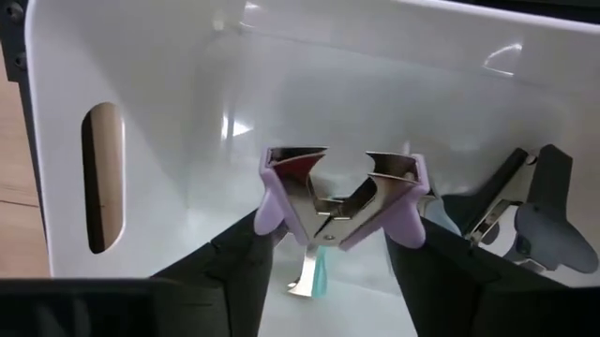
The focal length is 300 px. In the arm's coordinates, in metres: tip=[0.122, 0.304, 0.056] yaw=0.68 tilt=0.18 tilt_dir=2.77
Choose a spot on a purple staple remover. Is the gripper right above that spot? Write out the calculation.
Purple staple remover: at (328, 221)
Where the gripper would land: (330, 224)
Error right in the image ≈ 0.000 m
Error up in the image ≈ 0.011 m
Image right, in the arm's axes = (cos(yaw), sin(yaw)) = (cos(0.68), sin(0.68)) = (0.778, 0.629)
Image up, in the arm's axes = (-sin(yaw), cos(yaw)) = (-0.629, 0.778)
Move = error right × image right + error up × image up = 0.000 × (0.778, 0.629) + 0.011 × (-0.629, 0.778) = (-0.007, 0.009) m
Target = tip + move = (0.122, 0.304) + (-0.007, 0.009) = (0.115, 0.313) m
Distance to move = √((-0.007)² + 0.009²) = 0.011 m
Lined up (within 0.02 m)? 0.011 < 0.02, so yes
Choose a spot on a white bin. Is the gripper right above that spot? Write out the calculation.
White bin: at (232, 76)
Where the gripper would land: (330, 224)
Error right in the image ≈ -0.050 m
Error up in the image ≈ 0.059 m
Image right, in the arm's axes = (cos(yaw), sin(yaw)) = (cos(0.68), sin(0.68)) = (0.778, 0.629)
Image up, in the arm's axes = (-sin(yaw), cos(yaw)) = (-0.629, 0.778)
Move = error right × image right + error up × image up = -0.050 × (0.778, 0.629) + 0.059 × (-0.629, 0.778) = (-0.076, 0.014) m
Target = tip + move = (0.122, 0.304) + (-0.076, 0.014) = (0.046, 0.318) m
Distance to move = √((-0.076)² + 0.014²) = 0.077 m
Lined up (within 0.02 m)? 0.077 ≥ 0.02, so no
